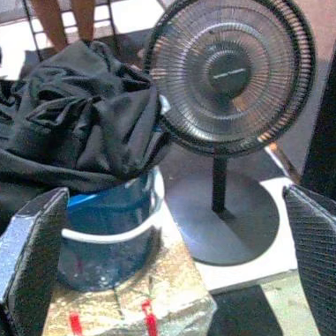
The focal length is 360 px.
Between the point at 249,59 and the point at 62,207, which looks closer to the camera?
the point at 62,207

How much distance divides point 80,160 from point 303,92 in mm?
487

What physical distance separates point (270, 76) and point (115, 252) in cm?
43.2

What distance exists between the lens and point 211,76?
26.51 inches

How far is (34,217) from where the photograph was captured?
83 millimetres

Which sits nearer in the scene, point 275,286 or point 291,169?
point 275,286

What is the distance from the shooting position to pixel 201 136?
0.72 m

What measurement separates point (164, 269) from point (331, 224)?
61.8cm

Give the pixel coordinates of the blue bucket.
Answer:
(106, 229)

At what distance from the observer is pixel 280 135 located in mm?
731

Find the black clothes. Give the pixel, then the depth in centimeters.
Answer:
(65,132), 43.7 centimeters

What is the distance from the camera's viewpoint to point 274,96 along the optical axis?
2.327ft

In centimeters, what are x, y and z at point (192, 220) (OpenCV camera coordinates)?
(6.5, 14.2, 99.5)

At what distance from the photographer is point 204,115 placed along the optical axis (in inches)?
27.64

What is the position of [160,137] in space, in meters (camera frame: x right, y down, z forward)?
(-0.009, -0.037, 0.440)

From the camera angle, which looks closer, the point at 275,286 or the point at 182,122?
the point at 182,122

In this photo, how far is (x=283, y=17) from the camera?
2.163ft

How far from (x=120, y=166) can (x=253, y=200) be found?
0.72 meters

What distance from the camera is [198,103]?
0.69 meters
